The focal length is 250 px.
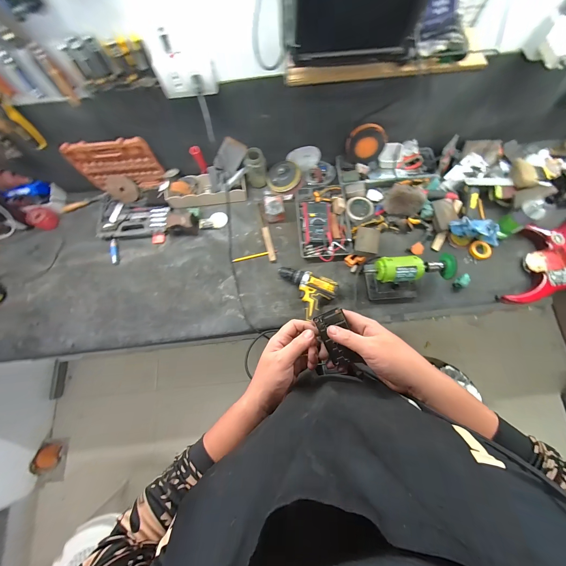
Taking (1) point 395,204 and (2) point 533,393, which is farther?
(2) point 533,393

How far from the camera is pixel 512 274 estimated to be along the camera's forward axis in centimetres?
80.8

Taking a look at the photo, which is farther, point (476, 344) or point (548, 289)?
point (476, 344)

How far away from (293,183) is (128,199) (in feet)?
1.971

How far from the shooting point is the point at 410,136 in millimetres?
871

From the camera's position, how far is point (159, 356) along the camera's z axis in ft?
5.202

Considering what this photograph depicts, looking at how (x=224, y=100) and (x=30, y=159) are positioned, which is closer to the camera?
(x=224, y=100)

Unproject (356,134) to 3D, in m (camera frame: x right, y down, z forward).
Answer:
(0.238, -0.480, 0.793)

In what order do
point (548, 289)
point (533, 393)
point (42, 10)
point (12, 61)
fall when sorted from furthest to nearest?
point (533, 393)
point (548, 289)
point (12, 61)
point (42, 10)

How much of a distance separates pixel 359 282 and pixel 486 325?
1.349m

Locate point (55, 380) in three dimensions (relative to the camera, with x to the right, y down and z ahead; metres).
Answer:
(-1.327, 0.567, 1.434)

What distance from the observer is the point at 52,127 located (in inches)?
28.48

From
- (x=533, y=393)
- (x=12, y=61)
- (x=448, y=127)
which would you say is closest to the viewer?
(x=12, y=61)

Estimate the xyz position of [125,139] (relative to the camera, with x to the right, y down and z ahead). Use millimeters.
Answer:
(-476, -432, 740)

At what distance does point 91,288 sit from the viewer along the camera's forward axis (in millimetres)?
883

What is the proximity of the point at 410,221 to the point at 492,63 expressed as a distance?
44.9 cm

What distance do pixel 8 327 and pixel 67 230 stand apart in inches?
15.81

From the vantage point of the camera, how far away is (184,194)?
871mm

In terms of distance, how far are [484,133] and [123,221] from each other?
4.459 feet

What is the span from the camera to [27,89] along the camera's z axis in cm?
59.4

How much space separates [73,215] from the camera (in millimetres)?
928

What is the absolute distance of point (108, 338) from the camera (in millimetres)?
783

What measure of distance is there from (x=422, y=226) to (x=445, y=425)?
0.768 meters
